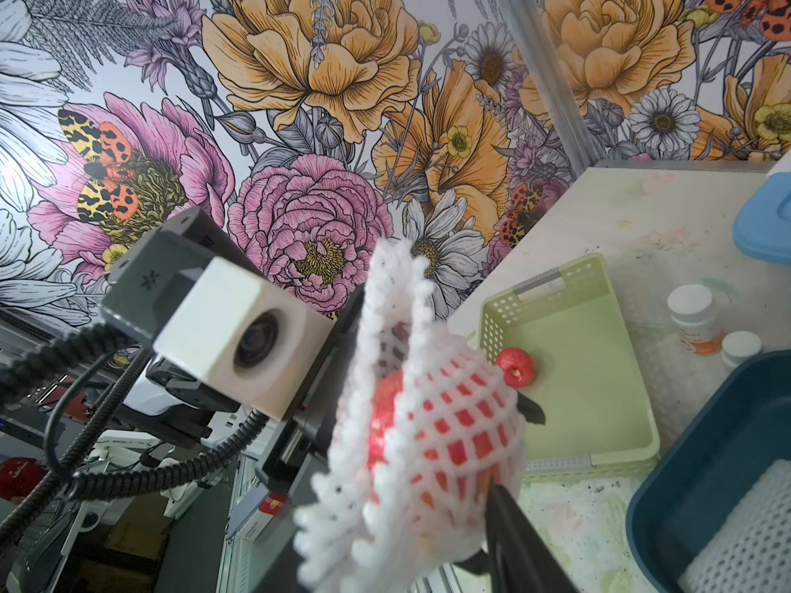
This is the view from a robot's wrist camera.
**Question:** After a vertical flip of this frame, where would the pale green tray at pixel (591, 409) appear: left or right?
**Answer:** right

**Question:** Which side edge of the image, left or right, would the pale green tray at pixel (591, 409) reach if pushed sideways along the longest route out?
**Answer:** left

